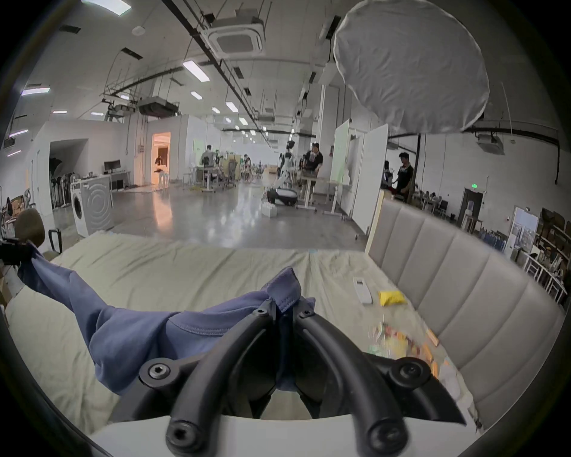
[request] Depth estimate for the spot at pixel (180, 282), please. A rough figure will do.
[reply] The depth of the spot at pixel (180, 282) is 56 centimeters.
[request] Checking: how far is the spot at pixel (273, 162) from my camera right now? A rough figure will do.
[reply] The depth of the spot at pixel (273, 162) is 672 centimeters.
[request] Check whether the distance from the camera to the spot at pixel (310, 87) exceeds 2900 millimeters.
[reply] Yes
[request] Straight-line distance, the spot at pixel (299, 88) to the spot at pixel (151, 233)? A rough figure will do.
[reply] The spot at pixel (299, 88) and the spot at pixel (151, 233) are 698 centimeters apart.
